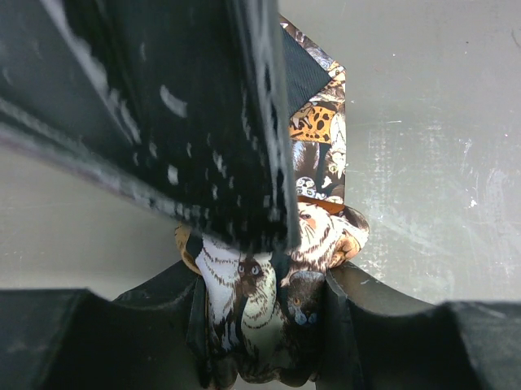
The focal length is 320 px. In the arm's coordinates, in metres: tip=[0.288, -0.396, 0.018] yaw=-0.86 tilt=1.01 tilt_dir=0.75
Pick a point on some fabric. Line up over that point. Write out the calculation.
Fabric: at (264, 296)
Spot straight below the gripper: (267, 236)
Offset right in the picture ≈ 0.004 m
Offset up in the picture ≈ -0.017 m
Picture right, in the arm's axes = (cos(yaw), sin(yaw)) = (cos(-0.86), sin(-0.86)) = (0.652, -0.758)
Picture up, in the arm's axes = (-sin(yaw), cos(yaw)) = (0.758, 0.652)
Move = offset right × picture right + offset up × picture up = 0.004 × (0.652, -0.758) + (-0.017) × (0.758, 0.652) = (-0.010, -0.014) m
New position = tip + move = (0.288, -0.396) + (-0.010, -0.014) = (0.278, -0.410) m
Distance to move = √((-0.010)² + (-0.014)²) = 0.017 m
Lined up before the move (within 0.02 m)? 0.017 < 0.02, so yes
